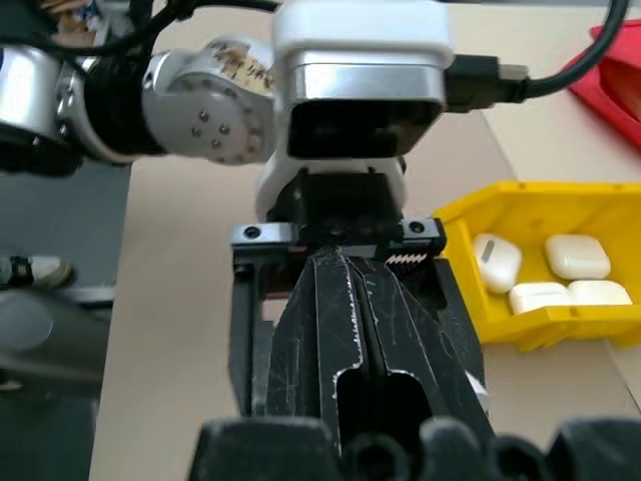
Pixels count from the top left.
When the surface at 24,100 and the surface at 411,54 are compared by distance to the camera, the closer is the surface at 411,54.
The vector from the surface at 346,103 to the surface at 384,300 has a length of 5.4 centimeters.
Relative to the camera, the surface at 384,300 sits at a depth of 7.1 centimeters.
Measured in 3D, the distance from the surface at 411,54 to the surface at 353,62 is 1.5 centimeters.
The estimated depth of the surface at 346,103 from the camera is 10.0 centimeters.
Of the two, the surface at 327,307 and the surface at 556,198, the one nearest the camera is the surface at 327,307.
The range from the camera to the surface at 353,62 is 9.7 centimeters.
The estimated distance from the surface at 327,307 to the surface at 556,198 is 30.2 centimeters.
